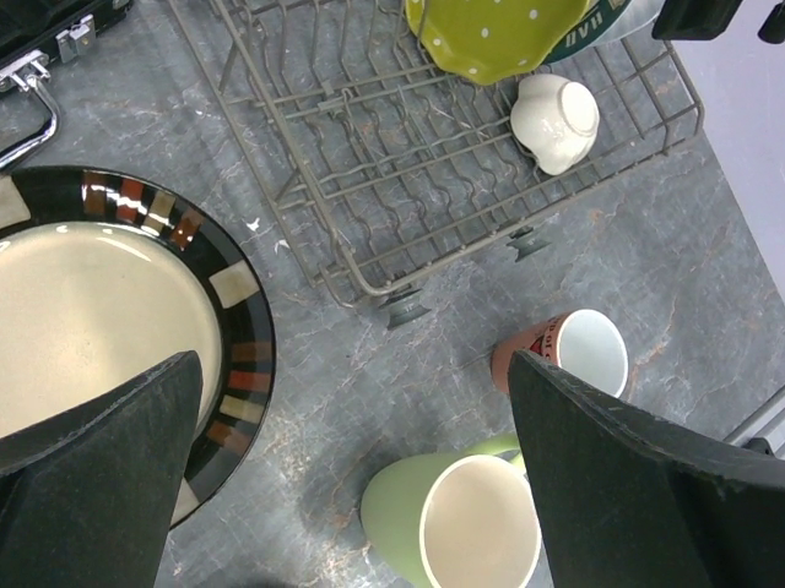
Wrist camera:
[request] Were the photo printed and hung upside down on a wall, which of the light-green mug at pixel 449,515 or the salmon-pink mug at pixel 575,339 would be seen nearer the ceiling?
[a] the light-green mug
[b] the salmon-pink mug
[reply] a
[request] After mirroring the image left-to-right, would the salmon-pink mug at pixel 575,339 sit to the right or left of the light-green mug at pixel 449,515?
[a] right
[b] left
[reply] b
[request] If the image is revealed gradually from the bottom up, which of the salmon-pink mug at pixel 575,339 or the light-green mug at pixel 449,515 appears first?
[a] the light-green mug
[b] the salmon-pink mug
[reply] a
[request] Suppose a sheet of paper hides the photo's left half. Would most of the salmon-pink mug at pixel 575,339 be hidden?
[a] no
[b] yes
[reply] a
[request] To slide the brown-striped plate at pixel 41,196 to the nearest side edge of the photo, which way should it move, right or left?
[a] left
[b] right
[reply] a
